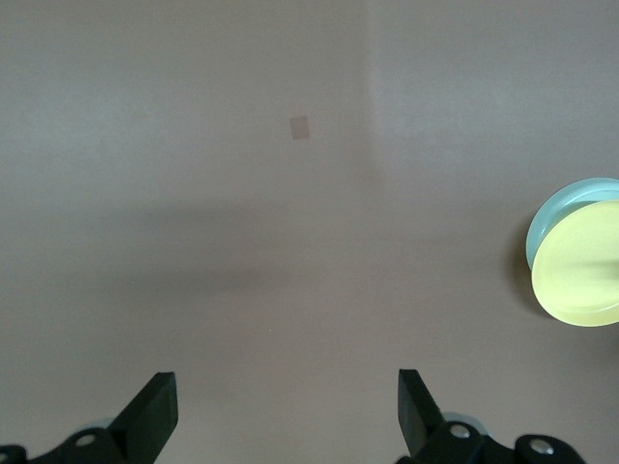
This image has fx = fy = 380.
Operator: fingertips—the yellow plate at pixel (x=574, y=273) distance?
Robot: Roughly 424 millimeters
